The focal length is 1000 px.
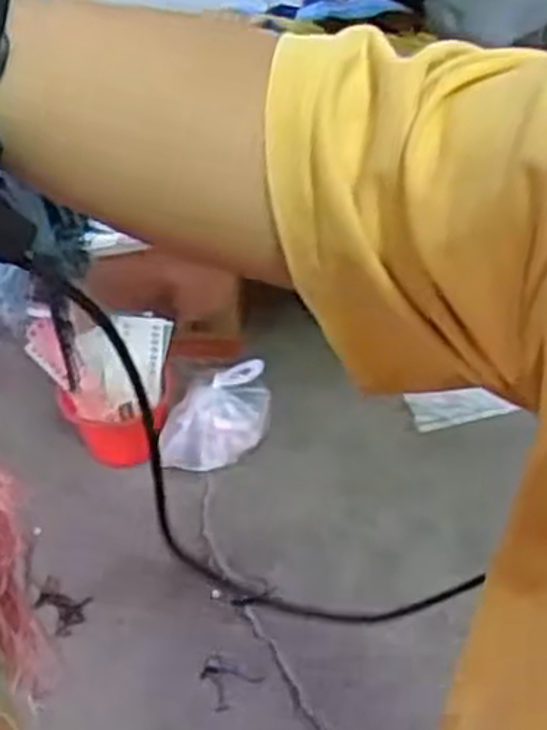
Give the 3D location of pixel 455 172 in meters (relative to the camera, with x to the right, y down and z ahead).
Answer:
(0.054, -0.057, 0.309)

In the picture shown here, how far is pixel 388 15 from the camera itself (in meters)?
1.564

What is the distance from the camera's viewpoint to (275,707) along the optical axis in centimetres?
150.1

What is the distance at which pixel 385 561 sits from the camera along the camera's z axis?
1.715 metres

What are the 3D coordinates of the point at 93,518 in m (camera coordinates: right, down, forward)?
(-0.359, 0.307, 1.969)

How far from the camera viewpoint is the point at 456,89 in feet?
1.077

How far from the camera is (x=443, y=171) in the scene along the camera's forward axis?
0.312m

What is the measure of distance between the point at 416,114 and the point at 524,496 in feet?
0.414

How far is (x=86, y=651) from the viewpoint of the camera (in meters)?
1.594

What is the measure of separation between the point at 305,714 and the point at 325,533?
1.151 ft

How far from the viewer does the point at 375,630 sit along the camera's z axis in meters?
1.582

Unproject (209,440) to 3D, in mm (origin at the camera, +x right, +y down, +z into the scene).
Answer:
(-119, 141, 1840)

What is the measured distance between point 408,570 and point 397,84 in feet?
4.747

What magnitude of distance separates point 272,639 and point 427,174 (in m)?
1.374

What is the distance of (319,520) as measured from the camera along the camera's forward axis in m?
1.764

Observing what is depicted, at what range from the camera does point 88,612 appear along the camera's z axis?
5.528ft
